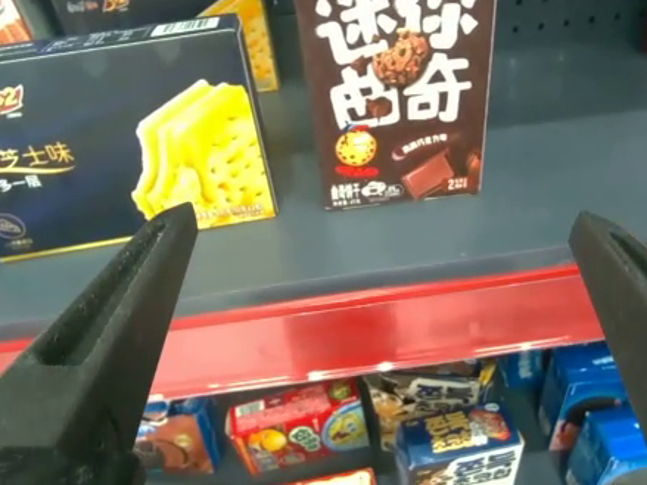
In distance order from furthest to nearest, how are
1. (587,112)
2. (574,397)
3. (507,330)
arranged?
(574,397) > (587,112) > (507,330)

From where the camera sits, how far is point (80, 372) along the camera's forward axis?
0.255 feet

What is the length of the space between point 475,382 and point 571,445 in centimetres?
19.4

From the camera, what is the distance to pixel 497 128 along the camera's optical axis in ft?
1.139

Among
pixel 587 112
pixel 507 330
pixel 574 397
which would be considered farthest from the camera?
pixel 574 397

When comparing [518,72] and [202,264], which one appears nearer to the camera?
[202,264]

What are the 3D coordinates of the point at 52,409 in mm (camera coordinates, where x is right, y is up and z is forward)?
(-39, -24, 72)

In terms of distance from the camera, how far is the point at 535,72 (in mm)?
413

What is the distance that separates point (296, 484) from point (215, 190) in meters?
0.349

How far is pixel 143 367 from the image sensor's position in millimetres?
96

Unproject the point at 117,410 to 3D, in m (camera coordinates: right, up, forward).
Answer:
(-0.035, -0.029, 0.085)

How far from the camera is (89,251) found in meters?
0.286

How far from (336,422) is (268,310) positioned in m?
0.363

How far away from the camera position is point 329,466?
1.886ft

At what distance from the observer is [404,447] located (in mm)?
443

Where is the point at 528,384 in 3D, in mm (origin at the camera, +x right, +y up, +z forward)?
(266, -184, 622)

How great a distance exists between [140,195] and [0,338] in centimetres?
9.6

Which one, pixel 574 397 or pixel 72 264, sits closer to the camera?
pixel 72 264

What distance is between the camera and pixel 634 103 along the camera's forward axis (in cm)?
35.3

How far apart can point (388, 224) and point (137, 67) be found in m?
0.146

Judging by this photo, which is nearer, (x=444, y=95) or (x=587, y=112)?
(x=444, y=95)

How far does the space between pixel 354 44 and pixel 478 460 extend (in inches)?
14.71

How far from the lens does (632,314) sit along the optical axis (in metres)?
0.096
